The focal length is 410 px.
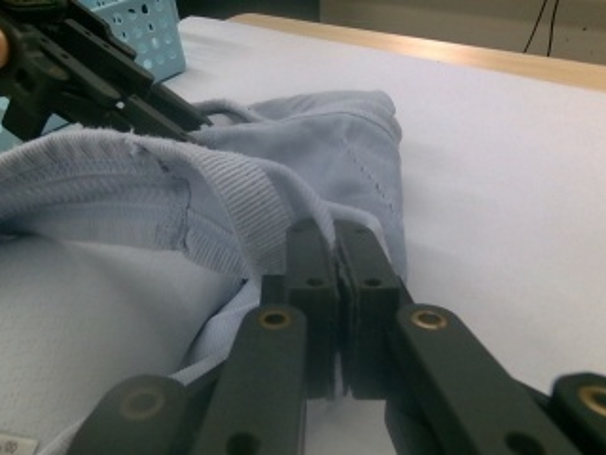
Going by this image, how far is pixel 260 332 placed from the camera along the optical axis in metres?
0.065

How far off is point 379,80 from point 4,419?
1.172 ft

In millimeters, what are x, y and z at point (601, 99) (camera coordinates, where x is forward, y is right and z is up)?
(307, 218, 94)

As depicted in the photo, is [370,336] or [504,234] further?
[504,234]

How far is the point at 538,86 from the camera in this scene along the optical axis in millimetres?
331

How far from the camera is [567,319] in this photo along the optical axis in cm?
18.1

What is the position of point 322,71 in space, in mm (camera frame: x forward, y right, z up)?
(399, 19, 152)

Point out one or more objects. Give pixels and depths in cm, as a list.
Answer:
- garment (80, 313): 11.1 cm

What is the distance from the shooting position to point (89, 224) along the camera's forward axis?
124mm

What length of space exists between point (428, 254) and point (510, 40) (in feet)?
4.532

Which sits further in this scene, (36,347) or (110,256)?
(110,256)

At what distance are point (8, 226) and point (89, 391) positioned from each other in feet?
0.197

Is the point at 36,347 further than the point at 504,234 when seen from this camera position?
No

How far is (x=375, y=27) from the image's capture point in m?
1.550

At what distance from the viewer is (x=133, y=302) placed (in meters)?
0.133

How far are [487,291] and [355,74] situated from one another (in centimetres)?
25.8

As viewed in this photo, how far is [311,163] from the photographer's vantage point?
0.192 meters

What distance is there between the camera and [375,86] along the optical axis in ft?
1.186
